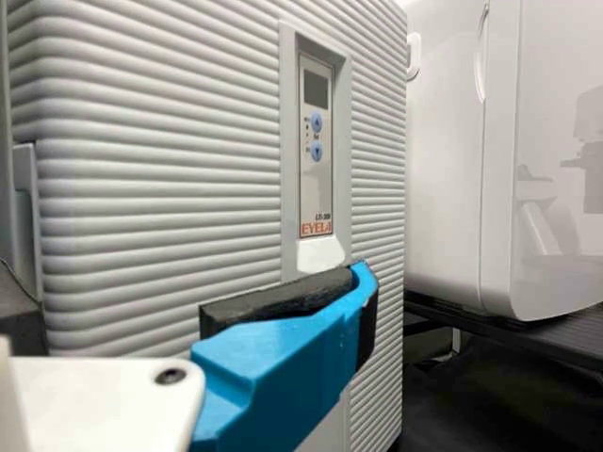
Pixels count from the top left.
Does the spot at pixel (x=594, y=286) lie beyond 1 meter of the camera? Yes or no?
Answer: no
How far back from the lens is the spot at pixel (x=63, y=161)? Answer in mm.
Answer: 161 millimeters
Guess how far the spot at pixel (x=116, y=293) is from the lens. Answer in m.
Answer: 0.174 meters
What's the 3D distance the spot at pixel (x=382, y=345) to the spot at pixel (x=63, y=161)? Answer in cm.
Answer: 30.5 centimeters
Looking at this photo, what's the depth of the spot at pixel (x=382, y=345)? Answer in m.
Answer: 0.380 meters
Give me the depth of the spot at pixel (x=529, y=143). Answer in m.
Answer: 0.406 meters
